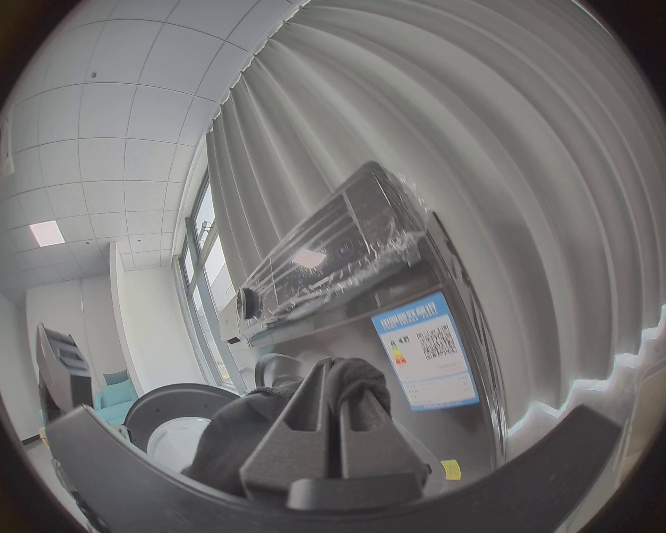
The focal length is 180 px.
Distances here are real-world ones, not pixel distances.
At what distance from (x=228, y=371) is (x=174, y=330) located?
1825 millimetres

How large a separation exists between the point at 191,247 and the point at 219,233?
1.81 meters

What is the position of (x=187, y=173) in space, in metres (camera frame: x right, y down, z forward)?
(-1.888, -1.206, 1.783)

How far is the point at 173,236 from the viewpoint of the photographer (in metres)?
2.60

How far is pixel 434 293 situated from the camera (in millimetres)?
123

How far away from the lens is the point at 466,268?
43.5cm

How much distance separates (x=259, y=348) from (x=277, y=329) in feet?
0.35

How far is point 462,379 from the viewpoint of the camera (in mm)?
112

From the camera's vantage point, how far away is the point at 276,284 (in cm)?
23.8

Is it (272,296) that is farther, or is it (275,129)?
(275,129)

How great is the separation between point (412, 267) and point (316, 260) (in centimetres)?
9.4

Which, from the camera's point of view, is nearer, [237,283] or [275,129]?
[275,129]

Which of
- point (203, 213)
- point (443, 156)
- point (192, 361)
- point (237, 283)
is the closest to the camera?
point (443, 156)

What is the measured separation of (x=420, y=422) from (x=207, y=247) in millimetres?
2683

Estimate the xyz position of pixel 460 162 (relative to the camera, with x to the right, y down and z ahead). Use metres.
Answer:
(0.382, -0.308, 0.423)

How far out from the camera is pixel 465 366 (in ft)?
0.36

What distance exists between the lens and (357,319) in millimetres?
168

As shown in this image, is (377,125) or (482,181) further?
(377,125)

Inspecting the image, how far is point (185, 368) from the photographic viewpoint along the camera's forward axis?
8.310 ft

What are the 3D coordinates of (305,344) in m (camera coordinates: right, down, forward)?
(-0.036, 0.102, 0.223)

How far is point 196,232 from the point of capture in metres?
2.48

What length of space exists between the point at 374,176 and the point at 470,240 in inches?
18.32

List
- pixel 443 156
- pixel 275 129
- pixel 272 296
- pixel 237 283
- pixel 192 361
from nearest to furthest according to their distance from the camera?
pixel 272 296 → pixel 443 156 → pixel 275 129 → pixel 237 283 → pixel 192 361
